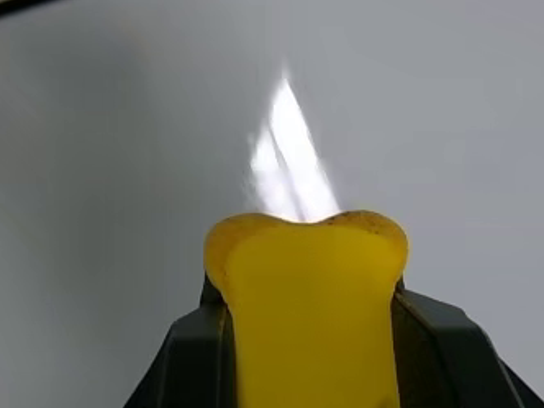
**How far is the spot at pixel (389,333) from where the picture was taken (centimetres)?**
About 9.1 cm from the camera.

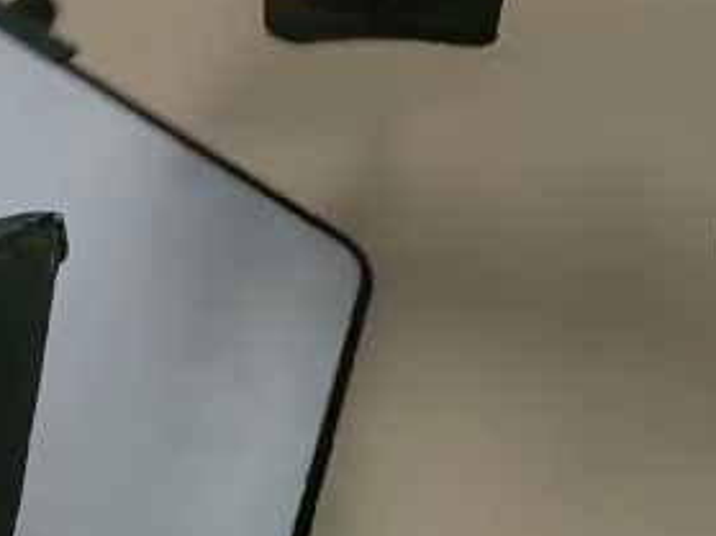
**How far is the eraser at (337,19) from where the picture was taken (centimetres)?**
About 27.5 cm from the camera.

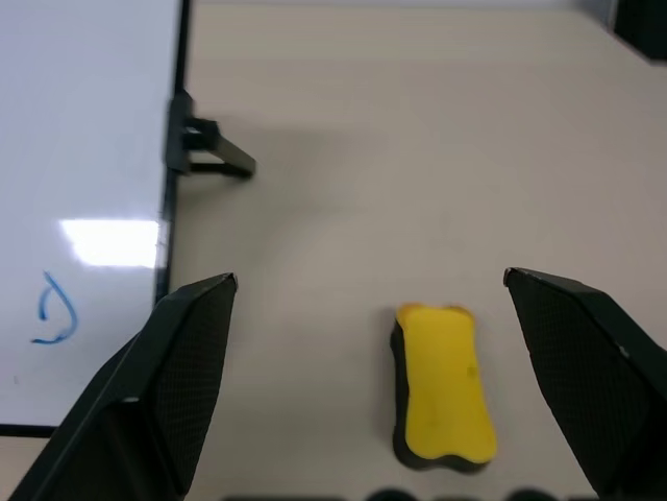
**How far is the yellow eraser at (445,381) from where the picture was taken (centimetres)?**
About 20.1 cm from the camera.

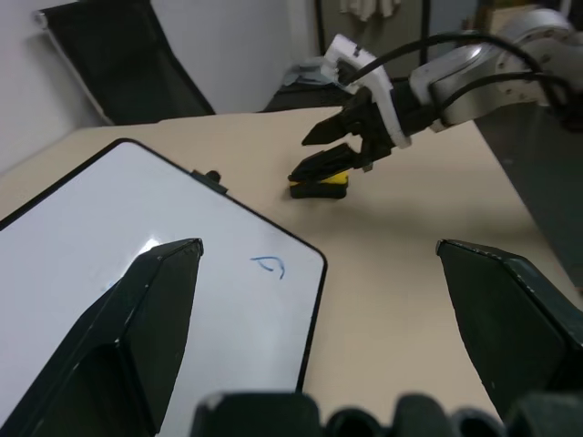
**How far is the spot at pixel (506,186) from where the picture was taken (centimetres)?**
About 39.4 cm from the camera.

